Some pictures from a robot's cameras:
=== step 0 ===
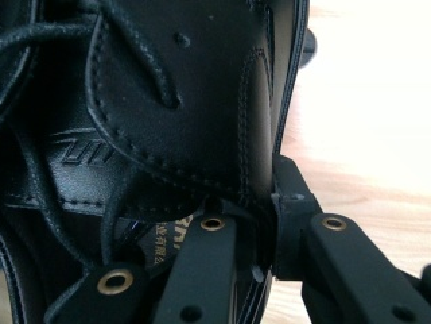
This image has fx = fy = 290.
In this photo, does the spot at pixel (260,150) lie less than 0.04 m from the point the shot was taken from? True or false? false
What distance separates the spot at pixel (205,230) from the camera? Around 0.074 m.
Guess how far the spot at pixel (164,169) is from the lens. Estimated at 0.067 m.
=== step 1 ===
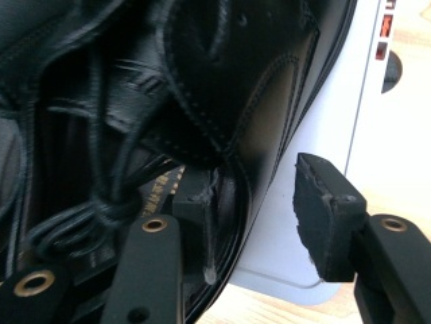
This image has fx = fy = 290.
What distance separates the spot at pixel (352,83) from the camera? 0.156 m from the camera.
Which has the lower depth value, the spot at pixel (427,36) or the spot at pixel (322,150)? Going with the spot at pixel (322,150).
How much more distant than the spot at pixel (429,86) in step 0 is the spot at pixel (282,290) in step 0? 0.082 m behind.
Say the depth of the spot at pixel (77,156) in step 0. 0.075 m or so.
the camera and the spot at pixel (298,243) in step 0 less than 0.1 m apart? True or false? true
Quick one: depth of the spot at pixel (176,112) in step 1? That's 0.100 m.
